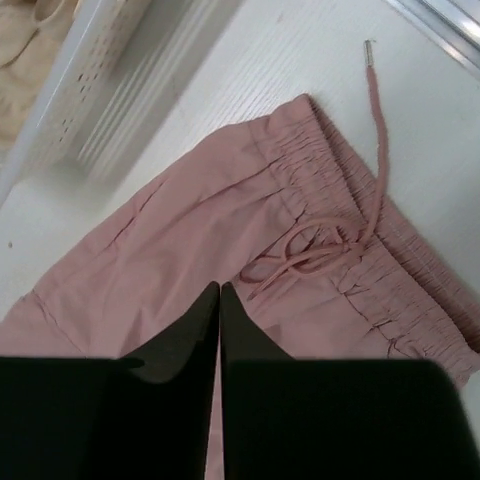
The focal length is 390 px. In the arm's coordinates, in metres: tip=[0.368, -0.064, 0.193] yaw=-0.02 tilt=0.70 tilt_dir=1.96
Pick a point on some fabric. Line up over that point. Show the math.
Fabric: pixel (234, 209)
Where the gripper would land: (295, 218)
Error right in the image: about -0.046 m
Error up in the image: about 0.005 m
Image right, in the arm's axes = (cos(yaw), sin(yaw)) = (cos(-0.02), sin(-0.02)) = (1.000, -0.020)
Image up, in the arm's axes = (-sin(yaw), cos(yaw)) = (0.020, 1.000)
Move = error right * image right + error up * image up = -0.046 * (1.000, -0.020) + 0.005 * (0.020, 1.000) = (-0.046, 0.006) m
Goal = tip + move = (0.368, -0.064) + (-0.046, 0.006) = (0.322, -0.058) m
Distance to move = sqrt((-0.046)^2 + 0.006^2) = 0.046 m
Lined up already (within 0.02 m)? 0.046 >= 0.02, so no
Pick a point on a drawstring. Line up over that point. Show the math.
Drawstring: pixel (314, 262)
Where the gripper would land: (295, 218)
Error right in the image: about 0.017 m
Error up in the image: about -0.032 m
Image right, in the arm's axes = (cos(yaw), sin(yaw)) = (cos(-0.02), sin(-0.02)) = (1.000, -0.020)
Image up, in the arm's axes = (-sin(yaw), cos(yaw)) = (0.020, 1.000)
Move = error right * image right + error up * image up = 0.017 * (1.000, -0.020) + (-0.032) * (0.020, 1.000) = (0.016, -0.032) m
Goal = tip + move = (0.368, -0.064) + (0.016, -0.032) = (0.384, -0.096) m
Distance to move = sqrt(0.016^2 + (-0.032)^2) = 0.036 m
Lined up already (within 0.02 m)? 0.036 >= 0.02, so no
